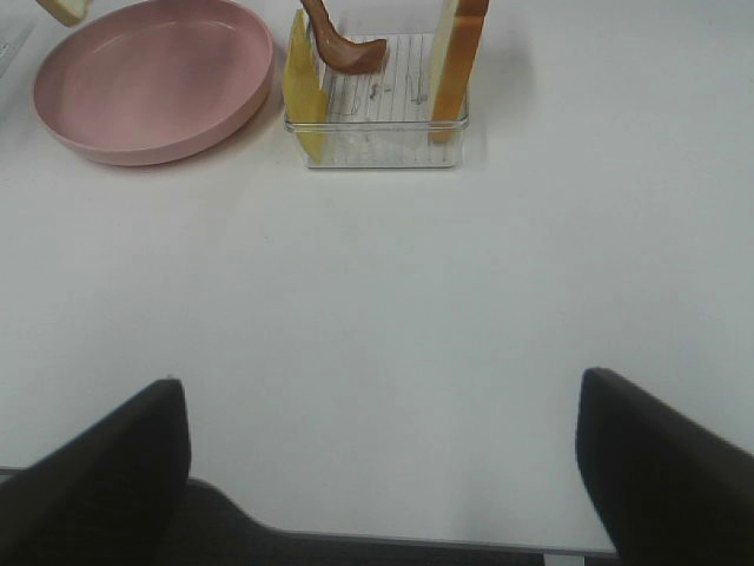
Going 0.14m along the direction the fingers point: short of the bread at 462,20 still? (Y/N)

Y

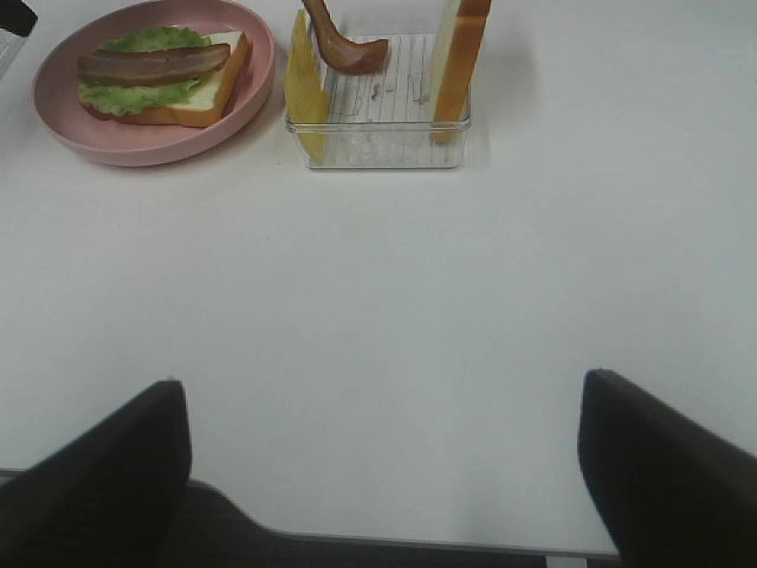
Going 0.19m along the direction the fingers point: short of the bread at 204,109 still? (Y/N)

Y

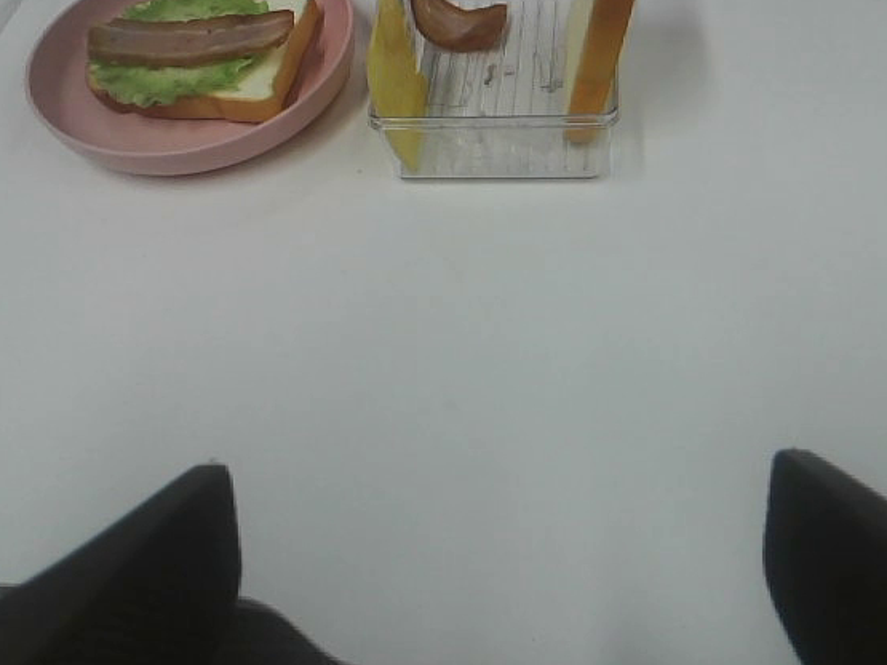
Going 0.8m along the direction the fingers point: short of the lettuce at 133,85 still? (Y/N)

N

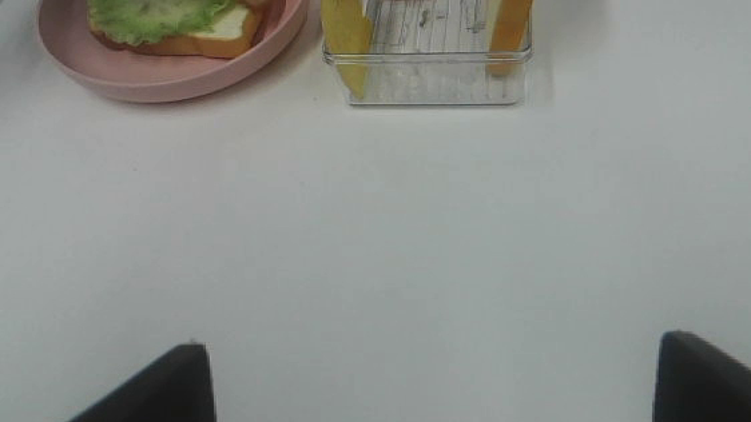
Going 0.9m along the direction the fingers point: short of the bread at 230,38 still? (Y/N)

N

